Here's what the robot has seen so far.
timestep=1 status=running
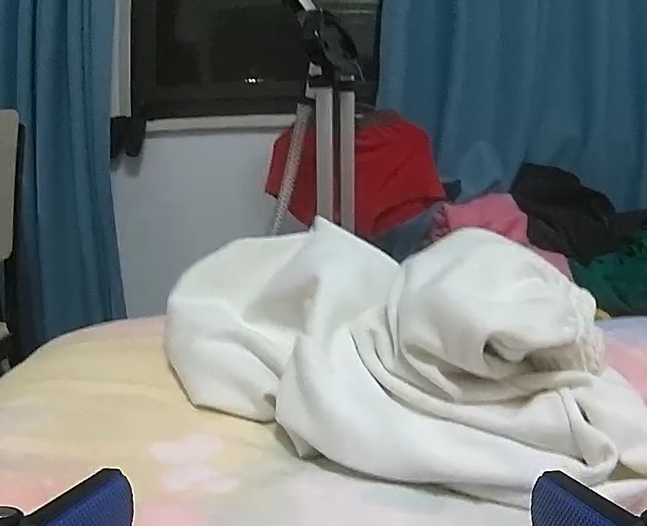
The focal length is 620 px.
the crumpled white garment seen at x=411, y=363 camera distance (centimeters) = 46
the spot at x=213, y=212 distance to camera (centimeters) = 192
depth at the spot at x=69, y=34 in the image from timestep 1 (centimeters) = 171
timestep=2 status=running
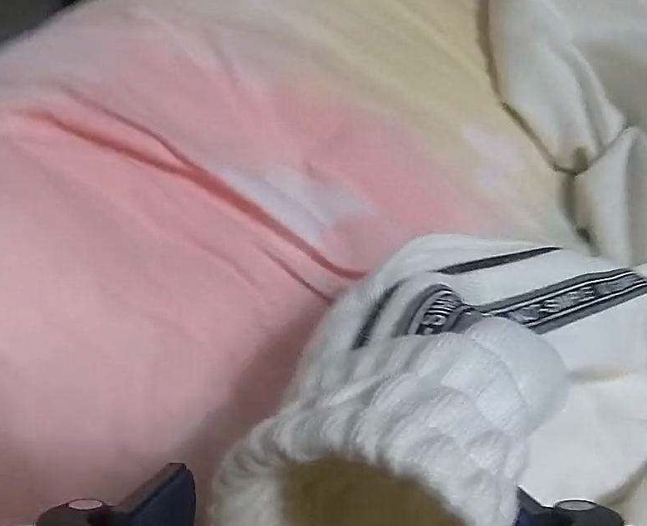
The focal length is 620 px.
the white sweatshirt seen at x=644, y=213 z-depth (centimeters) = 39
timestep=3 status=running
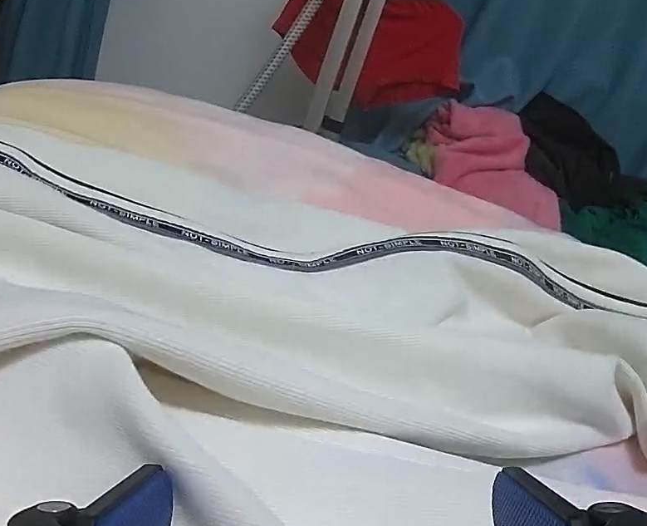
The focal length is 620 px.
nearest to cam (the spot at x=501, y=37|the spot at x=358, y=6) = spot at x=358, y=6
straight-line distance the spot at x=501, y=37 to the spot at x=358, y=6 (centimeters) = 63
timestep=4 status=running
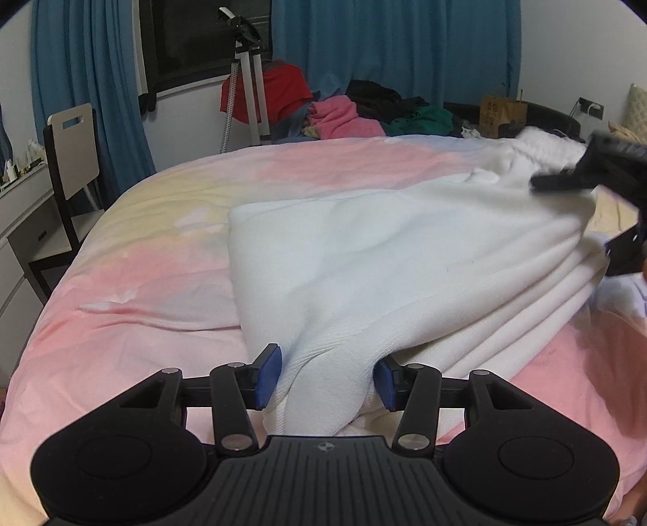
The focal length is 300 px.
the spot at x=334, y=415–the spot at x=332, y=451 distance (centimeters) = 6
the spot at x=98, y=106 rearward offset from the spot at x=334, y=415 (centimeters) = 105
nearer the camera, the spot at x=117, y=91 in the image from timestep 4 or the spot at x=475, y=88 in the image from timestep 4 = spot at x=117, y=91 in the image from timestep 4
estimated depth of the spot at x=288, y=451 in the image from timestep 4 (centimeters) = 6
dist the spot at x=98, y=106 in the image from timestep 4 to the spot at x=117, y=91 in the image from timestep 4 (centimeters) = 16
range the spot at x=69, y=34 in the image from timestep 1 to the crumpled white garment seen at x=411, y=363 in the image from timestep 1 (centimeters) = 170
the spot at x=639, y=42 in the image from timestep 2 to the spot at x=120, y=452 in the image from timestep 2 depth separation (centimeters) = 27
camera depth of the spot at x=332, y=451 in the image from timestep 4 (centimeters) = 6
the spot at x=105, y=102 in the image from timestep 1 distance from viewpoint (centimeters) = 177
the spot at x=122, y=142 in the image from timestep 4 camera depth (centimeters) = 137
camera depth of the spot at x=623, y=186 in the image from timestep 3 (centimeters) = 140
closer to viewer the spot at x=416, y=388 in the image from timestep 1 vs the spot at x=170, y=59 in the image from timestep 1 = spot at x=416, y=388 in the image from timestep 1
